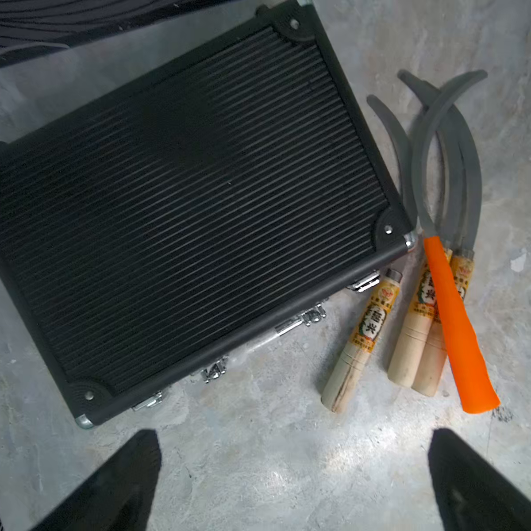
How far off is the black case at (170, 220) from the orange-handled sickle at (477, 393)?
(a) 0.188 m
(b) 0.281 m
b
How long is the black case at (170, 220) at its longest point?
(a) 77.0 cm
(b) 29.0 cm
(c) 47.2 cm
b
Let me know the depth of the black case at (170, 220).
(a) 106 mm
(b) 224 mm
b
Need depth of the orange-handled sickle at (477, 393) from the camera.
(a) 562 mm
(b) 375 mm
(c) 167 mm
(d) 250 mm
d
